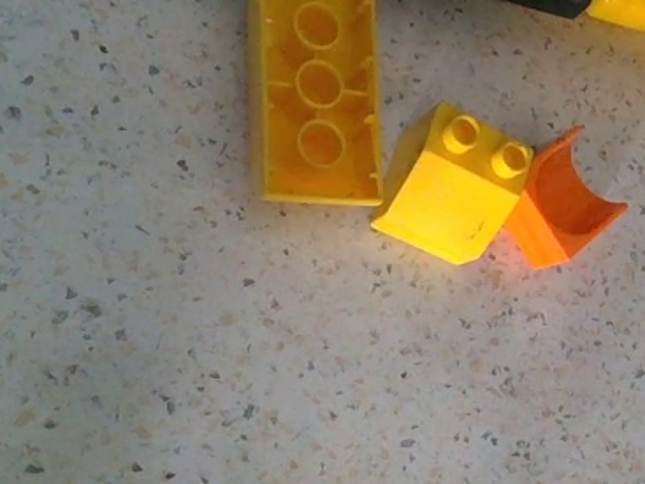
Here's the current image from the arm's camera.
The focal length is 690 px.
need width of the yellow brick seen at (457, 173) -> 3.8 cm
Distance, the orange lego seen at (559, 217) to the yellow brick seen at (457, 173)? -> 4.4 cm
